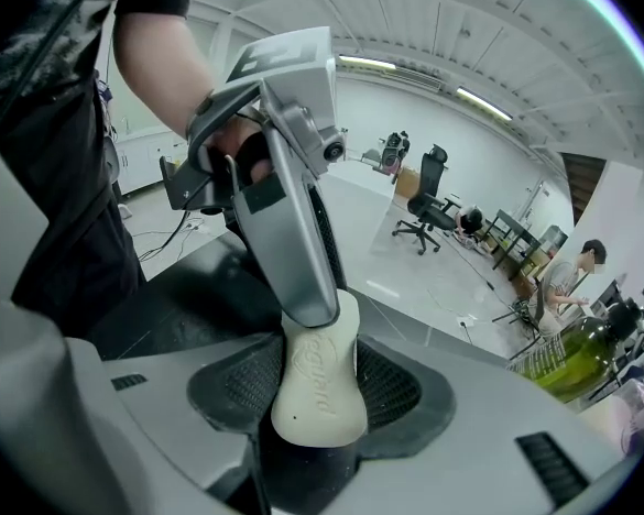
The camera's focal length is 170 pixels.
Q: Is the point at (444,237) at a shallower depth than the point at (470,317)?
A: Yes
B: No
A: B
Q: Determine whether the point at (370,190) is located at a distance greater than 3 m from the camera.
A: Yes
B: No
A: B
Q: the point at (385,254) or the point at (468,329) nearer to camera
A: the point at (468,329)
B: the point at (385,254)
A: A
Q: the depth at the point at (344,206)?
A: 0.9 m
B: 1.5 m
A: B
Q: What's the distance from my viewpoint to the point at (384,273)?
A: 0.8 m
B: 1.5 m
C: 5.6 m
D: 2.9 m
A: B
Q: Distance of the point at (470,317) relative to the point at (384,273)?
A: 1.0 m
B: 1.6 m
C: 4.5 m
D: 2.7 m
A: A
